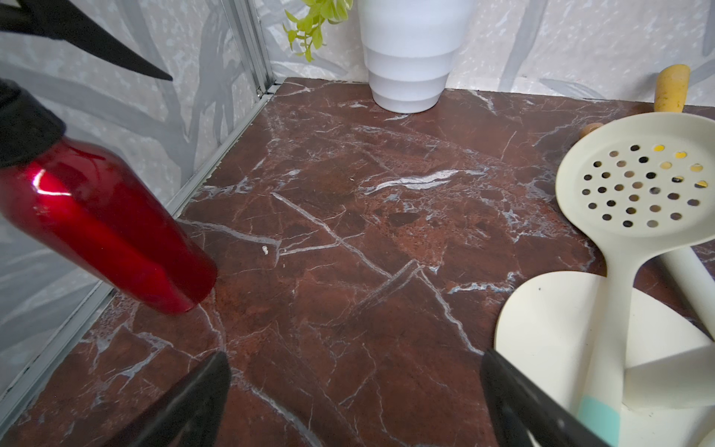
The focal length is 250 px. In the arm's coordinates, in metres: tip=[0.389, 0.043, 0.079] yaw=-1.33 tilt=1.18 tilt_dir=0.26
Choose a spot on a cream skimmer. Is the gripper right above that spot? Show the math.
Cream skimmer: pixel (634, 185)
Going straight down, the gripper lands at: (360, 395)
Gap right in the picture ≈ 0.223 m
Gap up in the picture ≈ 0.129 m
Picture right, in the arm's axes = (cos(yaw), sin(yaw)) = (cos(-1.33), sin(-1.33)) = (0.238, -0.971)
Picture up, in the arm's axes = (-sin(yaw), cos(yaw)) = (0.971, 0.238)
Move = gap right * picture right + gap up * picture up = 0.223 * (0.238, -0.971) + 0.129 * (0.971, 0.238) = (0.178, -0.186) m
Goal = tip + move = (0.389, 0.043) + (0.178, -0.186) = (0.567, -0.143) m
Length of the move = sqrt(0.178^2 + (-0.186)^2) = 0.257 m
Lined up (within 0.02 m)? 0.257 >= 0.02, so no
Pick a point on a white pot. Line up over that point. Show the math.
White pot: pixel (406, 57)
Going straight down, the gripper lands at: (360, 395)
Gap right in the picture ≈ 0.054 m
Gap up in the picture ≈ 0.269 m
Picture right, in the arm's axes = (cos(yaw), sin(yaw)) = (cos(-1.33), sin(-1.33)) = (0.238, -0.971)
Picture up, in the arm's axes = (-sin(yaw), cos(yaw)) = (0.971, 0.238)
Move = gap right * picture right + gap up * picture up = 0.054 * (0.238, -0.971) + 0.269 * (0.971, 0.238) = (0.274, 0.012) m
Goal = tip + move = (0.389, 0.043) + (0.274, 0.012) = (0.663, 0.055) m
Length of the move = sqrt(0.274^2 + 0.012^2) = 0.274 m
Lined up already (within 0.02 m)? 0.274 >= 0.02, so no
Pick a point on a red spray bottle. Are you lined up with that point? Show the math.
Red spray bottle: pixel (104, 224)
Going straight down, the gripper lands at: (360, 395)
Gap right in the picture ≈ -0.121 m
Gap up in the picture ≈ 0.054 m
Picture right, in the arm's axes = (cos(yaw), sin(yaw)) = (cos(-1.33), sin(-1.33)) = (0.238, -0.971)
Picture up, in the arm's axes = (-sin(yaw), cos(yaw)) = (0.971, 0.238)
Move = gap right * picture right + gap up * picture up = -0.121 * (0.238, -0.971) + 0.054 * (0.971, 0.238) = (0.024, 0.130) m
Goal = tip + move = (0.389, 0.043) + (0.024, 0.130) = (0.413, 0.173) m
Length of the move = sqrt(0.024^2 + 0.130^2) = 0.132 m
Lined up (within 0.02 m)? 0.132 >= 0.02, so no
